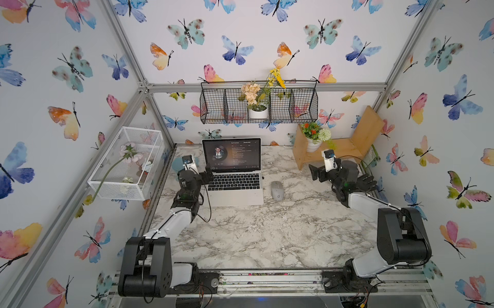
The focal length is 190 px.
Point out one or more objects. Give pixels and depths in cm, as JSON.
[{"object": "green artificial plant with flowers", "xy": [311, 131], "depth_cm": 97.4}, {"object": "white ribbed flower pot", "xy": [311, 146], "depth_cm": 105.0}, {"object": "pink artificial flower with stem", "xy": [128, 152], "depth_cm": 72.9}, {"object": "white pot with beige flowers", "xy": [257, 106], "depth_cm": 90.7}]
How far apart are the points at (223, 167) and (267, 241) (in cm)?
44.7
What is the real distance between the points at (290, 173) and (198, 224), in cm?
55.1
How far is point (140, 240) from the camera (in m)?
0.44
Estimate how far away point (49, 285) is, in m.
0.53
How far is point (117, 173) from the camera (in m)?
0.73
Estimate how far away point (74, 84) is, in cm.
62.6
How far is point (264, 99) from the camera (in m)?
0.89
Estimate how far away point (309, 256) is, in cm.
82.2
